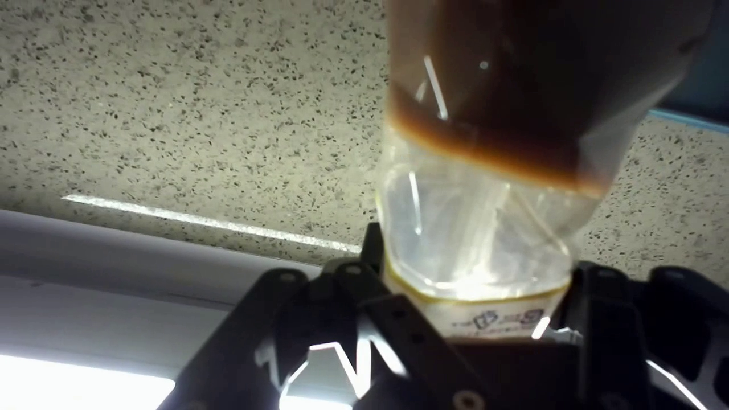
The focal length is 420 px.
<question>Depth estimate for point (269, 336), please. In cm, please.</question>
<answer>9.5 cm</answer>
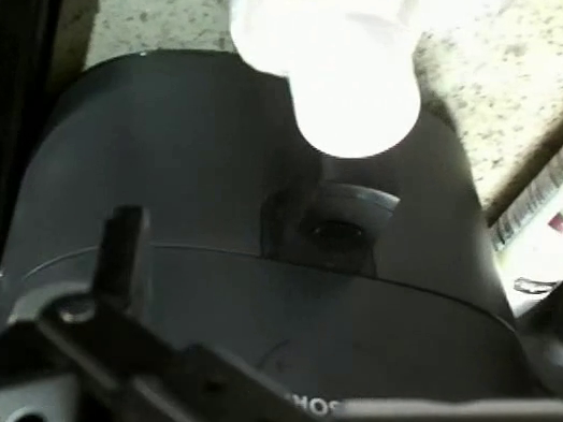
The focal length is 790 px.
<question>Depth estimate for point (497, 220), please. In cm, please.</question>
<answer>53.2 cm</answer>
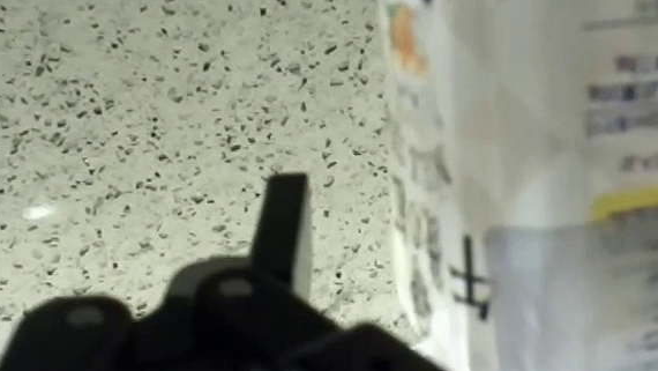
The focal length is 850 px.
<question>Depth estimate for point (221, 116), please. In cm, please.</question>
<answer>31.3 cm</answer>
